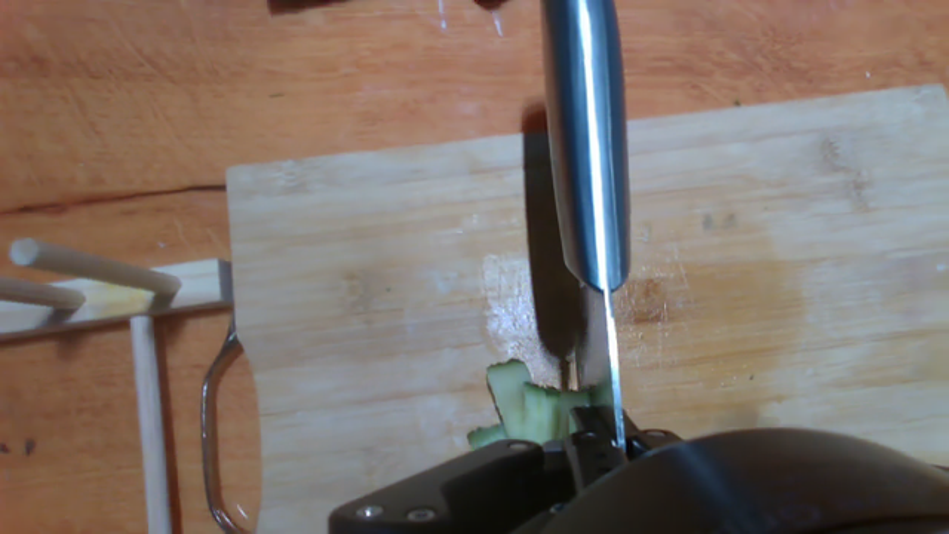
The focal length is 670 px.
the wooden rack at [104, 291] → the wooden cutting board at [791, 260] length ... 0.299m
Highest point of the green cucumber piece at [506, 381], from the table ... 0.033m
